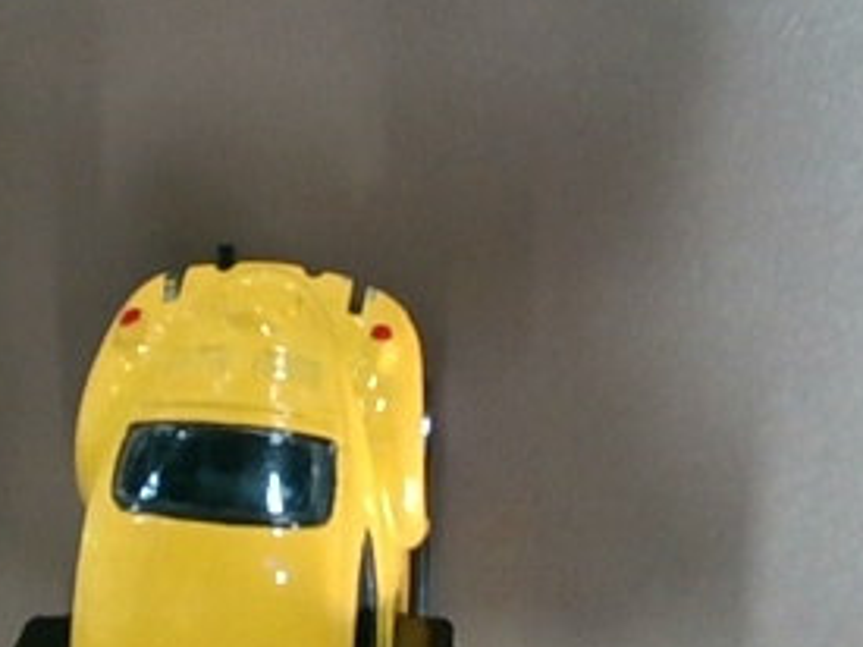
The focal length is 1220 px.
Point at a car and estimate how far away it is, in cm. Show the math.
Pixel: (255, 391)
Edge pixels: (75, 605), (398, 614)
Apparent size = √((398 - 75)² + (614 - 605)²) = 323 px
Actual size ≈ 3.8 cm
Depth = focal length · actual size / apparent size = 1220 · 3.8 / 323 = 14.4 cm
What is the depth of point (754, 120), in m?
0.150
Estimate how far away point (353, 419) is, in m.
0.140
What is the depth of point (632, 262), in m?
0.156
